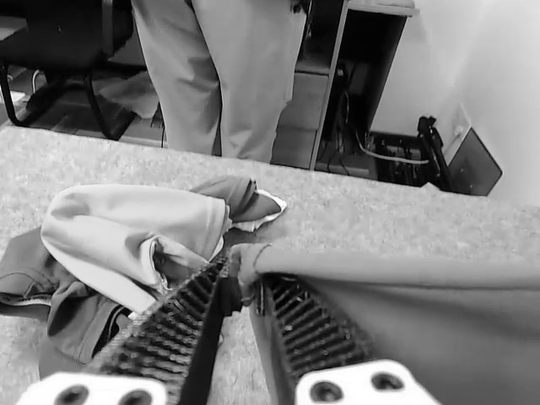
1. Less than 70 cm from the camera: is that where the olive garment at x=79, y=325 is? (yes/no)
yes
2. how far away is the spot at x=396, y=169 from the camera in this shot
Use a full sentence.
The distance between the lens and the spot at x=396, y=169 is 142.3 cm.
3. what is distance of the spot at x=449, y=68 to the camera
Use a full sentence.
The spot at x=449, y=68 sits 122.5 cm from the camera.
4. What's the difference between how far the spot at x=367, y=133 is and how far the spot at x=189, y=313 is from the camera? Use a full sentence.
Measured from the camera, the spot at x=367, y=133 sits behind the spot at x=189, y=313 by 138.6 cm.
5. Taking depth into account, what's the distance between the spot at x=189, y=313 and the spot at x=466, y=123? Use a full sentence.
In the real scene, the spot at x=189, y=313 and the spot at x=466, y=123 are separated by 122.9 cm, point to point.
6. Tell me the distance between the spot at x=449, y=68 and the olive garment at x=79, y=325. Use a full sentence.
The real-world distance between the spot at x=449, y=68 and the olive garment at x=79, y=325 is approximately 127.8 cm.
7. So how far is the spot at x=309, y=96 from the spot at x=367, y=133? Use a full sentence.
As the crow flies, the spot at x=309, y=96 to the spot at x=367, y=133 is 53.8 cm.
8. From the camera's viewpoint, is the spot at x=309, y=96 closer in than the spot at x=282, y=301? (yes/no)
no
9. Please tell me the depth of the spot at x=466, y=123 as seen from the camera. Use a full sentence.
Relative to the camera, the spot at x=466, y=123 sits at a depth of 112.8 cm.
